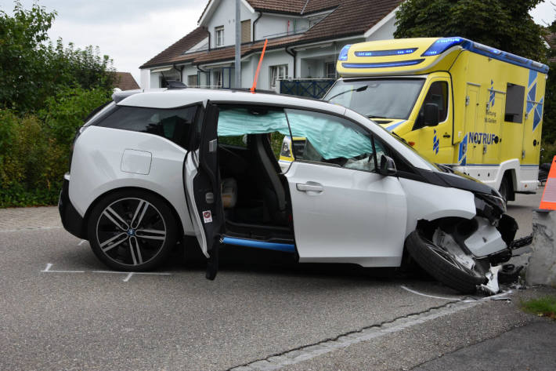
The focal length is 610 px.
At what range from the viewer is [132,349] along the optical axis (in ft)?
13.5

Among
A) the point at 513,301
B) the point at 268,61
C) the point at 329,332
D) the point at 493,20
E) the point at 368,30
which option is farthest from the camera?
the point at 268,61

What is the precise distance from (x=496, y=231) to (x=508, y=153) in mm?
6852

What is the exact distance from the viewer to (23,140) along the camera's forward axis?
1138cm

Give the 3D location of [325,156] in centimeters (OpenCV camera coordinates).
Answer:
(45, -28, 588)

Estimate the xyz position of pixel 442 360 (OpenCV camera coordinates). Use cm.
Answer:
(109, 116, 408)

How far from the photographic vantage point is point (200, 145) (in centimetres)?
535

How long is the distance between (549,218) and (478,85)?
5.78 metres

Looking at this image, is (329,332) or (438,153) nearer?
(329,332)

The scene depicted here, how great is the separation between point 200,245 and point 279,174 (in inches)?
44.0

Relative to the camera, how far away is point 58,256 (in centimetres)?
693

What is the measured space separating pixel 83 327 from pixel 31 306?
2.46 feet

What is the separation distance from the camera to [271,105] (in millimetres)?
5930

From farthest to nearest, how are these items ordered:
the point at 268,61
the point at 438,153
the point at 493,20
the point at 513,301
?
1. the point at 268,61
2. the point at 493,20
3. the point at 438,153
4. the point at 513,301

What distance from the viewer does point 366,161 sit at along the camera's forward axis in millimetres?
5996

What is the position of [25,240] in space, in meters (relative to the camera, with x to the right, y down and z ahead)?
(-3.23, 0.70, 7.85)

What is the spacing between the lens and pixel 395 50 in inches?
424

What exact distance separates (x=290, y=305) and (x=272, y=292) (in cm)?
41

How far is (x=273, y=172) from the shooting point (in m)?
6.31

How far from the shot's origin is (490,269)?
627 cm

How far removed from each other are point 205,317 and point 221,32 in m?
32.8

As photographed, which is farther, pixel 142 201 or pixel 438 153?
pixel 438 153

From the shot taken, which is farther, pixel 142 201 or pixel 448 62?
pixel 448 62
